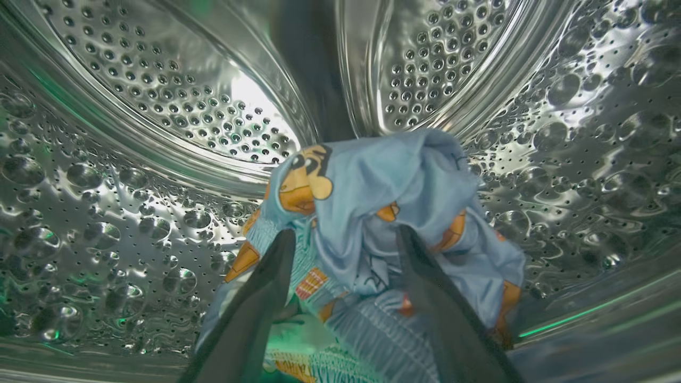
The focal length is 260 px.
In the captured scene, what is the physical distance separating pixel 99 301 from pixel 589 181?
357mm

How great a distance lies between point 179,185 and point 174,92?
0.313ft

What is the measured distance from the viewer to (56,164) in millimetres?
210

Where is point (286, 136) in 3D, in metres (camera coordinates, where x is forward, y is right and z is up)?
(0.298, -0.061, 0.076)

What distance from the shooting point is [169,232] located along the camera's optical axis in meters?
0.245

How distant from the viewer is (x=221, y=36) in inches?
8.87

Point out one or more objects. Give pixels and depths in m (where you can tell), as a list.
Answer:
- steel drum [159, 106]: 0.261 m
- clothes [404, 175]

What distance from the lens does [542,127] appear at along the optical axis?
21.0cm

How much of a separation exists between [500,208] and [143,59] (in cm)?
34.5

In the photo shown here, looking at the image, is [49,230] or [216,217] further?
[216,217]

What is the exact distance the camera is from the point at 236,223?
284 mm

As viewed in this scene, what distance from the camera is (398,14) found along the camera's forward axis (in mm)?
225

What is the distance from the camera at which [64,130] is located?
0.742ft

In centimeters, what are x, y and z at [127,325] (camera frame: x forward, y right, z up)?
(18.4, -15.5, -8.9)

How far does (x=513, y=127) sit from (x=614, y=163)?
3.35 inches

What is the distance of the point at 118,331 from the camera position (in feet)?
0.587
